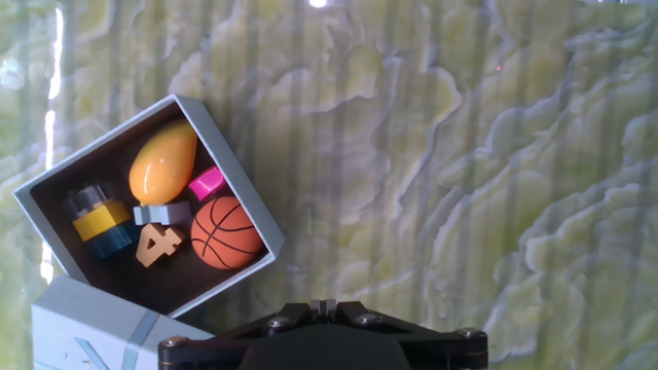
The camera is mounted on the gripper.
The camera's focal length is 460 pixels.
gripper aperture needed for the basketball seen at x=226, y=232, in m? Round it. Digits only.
0.05
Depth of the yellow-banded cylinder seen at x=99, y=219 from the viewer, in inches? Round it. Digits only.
15
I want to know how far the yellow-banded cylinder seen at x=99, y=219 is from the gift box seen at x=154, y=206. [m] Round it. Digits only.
0.05
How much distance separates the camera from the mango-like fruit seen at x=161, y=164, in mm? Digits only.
383
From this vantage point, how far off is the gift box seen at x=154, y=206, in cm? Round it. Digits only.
40
